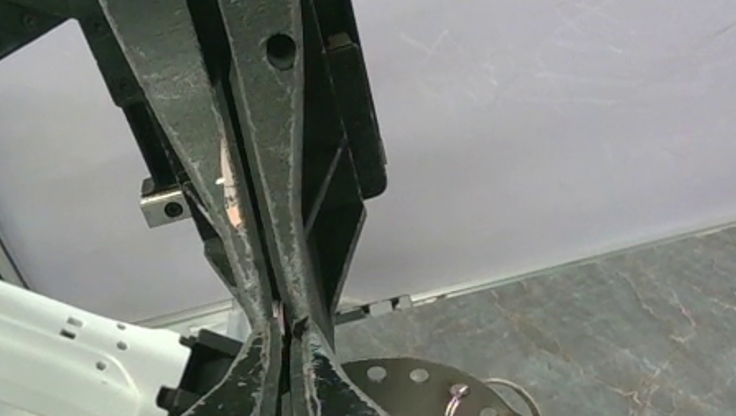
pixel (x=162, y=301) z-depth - 72.2 cm
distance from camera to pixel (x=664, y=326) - 55.4 cm
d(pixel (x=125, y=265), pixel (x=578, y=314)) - 42.9 cm
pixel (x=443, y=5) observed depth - 62.2 cm
